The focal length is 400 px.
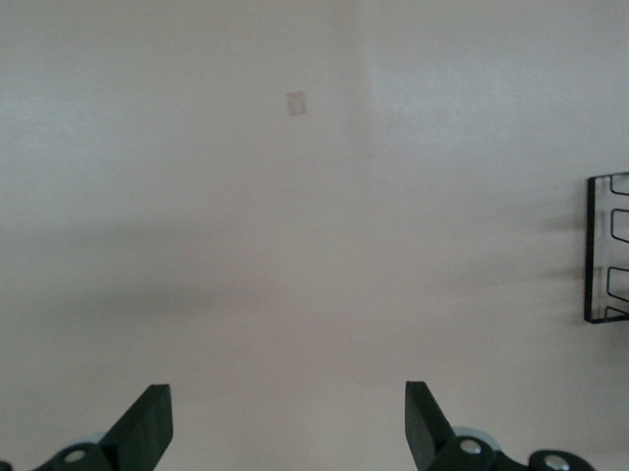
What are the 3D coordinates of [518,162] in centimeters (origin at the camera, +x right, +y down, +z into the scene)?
(28.7, -10.2, 55.6)

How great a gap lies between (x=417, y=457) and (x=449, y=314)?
19.55 inches

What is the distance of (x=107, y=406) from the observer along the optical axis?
0.583m

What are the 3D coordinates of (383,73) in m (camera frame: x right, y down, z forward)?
(0.090, -0.214, 0.523)

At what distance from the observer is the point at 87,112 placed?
50.8 centimetres

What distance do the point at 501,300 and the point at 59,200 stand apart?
64.3 centimetres

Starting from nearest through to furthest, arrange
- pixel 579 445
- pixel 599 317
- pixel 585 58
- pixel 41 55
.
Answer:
pixel 41 55 → pixel 585 58 → pixel 599 317 → pixel 579 445

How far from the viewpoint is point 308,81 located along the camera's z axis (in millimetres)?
519

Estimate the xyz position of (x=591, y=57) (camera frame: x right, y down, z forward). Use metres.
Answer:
(0.377, -0.242, 0.536)

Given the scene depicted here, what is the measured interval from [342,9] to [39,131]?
41.9 cm

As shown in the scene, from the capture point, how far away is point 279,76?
0.515 metres

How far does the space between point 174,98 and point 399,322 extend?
441mm

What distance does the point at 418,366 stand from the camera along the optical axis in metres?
0.604

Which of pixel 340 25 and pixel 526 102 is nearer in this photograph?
pixel 340 25

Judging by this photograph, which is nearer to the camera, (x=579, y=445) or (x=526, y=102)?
(x=526, y=102)

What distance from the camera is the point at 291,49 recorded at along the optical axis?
51.0 cm

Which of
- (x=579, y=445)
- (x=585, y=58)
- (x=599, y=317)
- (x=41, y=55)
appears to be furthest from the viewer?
(x=579, y=445)

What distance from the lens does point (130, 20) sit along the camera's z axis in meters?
0.492

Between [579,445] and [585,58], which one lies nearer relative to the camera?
[585,58]

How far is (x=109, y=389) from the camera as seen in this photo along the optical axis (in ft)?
1.897

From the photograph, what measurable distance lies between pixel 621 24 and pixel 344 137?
400mm

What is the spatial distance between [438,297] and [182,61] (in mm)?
478

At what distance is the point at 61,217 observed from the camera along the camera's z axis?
530 mm
